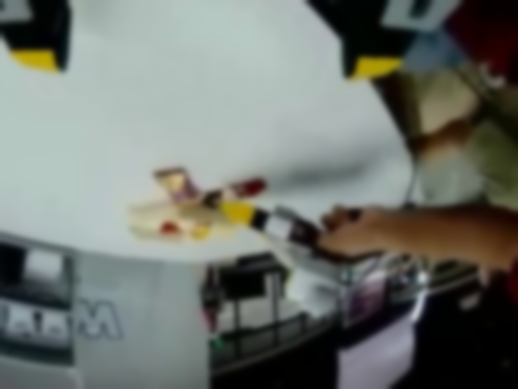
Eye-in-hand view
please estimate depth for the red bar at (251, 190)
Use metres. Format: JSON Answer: {"value_m": 0.326}
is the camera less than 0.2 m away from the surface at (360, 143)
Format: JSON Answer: {"value": false}
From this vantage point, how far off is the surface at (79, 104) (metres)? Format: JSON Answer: {"value_m": 0.139}
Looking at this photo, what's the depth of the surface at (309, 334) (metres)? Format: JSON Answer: {"value_m": 3.945}
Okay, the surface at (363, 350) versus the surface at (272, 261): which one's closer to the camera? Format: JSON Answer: {"value": "surface at (363, 350)"}
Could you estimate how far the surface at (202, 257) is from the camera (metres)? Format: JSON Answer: {"value_m": 1.108}
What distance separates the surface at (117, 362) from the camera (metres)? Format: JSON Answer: {"value_m": 1.735}
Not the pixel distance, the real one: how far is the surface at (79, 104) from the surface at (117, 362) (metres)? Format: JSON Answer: {"value_m": 2.792}
